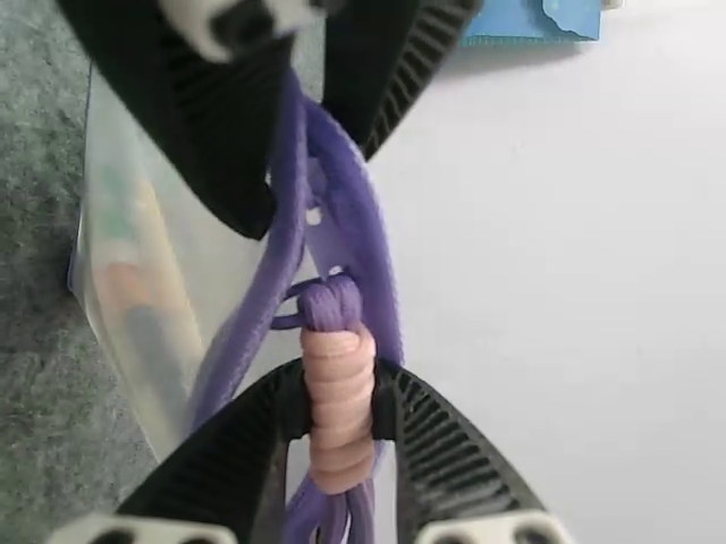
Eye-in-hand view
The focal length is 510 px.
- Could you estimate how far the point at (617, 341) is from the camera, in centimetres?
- 40.5 cm
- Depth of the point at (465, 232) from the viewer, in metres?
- 0.450 m
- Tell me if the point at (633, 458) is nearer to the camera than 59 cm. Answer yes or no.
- yes
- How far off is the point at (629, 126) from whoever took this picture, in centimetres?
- 41.6 cm
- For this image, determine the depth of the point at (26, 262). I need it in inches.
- 9.8 in
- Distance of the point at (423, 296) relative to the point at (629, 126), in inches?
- 8.5 in
